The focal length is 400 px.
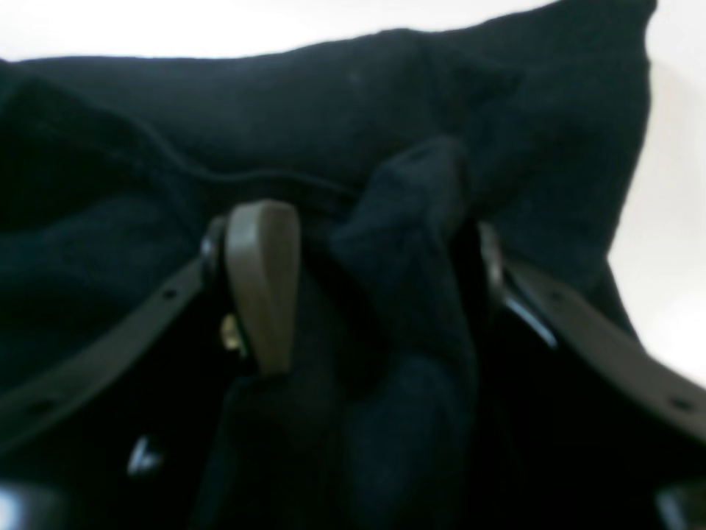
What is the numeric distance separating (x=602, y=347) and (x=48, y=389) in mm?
83

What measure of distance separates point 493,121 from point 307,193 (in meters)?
0.057

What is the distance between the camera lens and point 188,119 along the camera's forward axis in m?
0.126

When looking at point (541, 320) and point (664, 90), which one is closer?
point (541, 320)

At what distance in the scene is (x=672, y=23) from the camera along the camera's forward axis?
0.122 metres

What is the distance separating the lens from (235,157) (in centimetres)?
12.1

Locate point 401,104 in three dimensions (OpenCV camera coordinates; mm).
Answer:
(14, -47, 117)

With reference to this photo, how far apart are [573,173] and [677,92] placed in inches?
1.86

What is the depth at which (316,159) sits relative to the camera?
0.116 meters

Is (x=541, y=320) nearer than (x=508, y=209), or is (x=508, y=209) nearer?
(x=541, y=320)

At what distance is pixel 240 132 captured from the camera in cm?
12.2

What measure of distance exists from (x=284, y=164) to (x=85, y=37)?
11.4 cm

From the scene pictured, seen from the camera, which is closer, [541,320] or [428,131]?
[541,320]

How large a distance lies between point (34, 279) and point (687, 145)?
0.198 meters

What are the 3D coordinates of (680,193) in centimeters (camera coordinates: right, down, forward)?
(9.5, -2.1, 11.3)

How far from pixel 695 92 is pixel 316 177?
0.382 feet

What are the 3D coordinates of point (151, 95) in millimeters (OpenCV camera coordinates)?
(-64, -54, 130)

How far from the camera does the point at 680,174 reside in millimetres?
114

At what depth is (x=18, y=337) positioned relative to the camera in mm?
125

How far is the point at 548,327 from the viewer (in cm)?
7.0

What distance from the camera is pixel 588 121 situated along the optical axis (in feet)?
0.354
